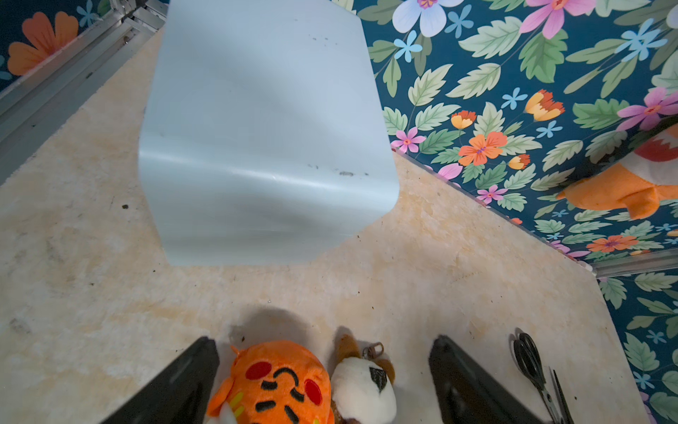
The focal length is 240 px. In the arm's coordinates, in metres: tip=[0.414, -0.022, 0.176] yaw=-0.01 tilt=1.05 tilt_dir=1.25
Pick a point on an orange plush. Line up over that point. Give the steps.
Orange plush: pixel (276, 386)
Spot straight below the gripper: (257, 350)
Gap right in the picture ≈ 0.013 m
Gap up in the picture ≈ -0.022 m
Picture right, in the arm's axes = (cos(yaw), sin(yaw)) = (cos(-0.01), sin(-0.01)) = (1.000, -0.010)
Picture up, in the arm's axes = (-sin(yaw), cos(yaw)) = (0.010, 1.000)
Move = gap right * picture right + gap up * picture up = 0.013 * (1.000, -0.010) + (-0.022) * (0.010, 1.000) = (0.013, -0.022) m
New position = tip + move = (0.414, -0.022) + (0.013, -0.022) = (0.427, -0.044) m
Distance to move = sqrt(0.013^2 + (-0.022)^2) = 0.026 m
Lined up to begin with (within 0.02 m)? 0.026 >= 0.02, so no
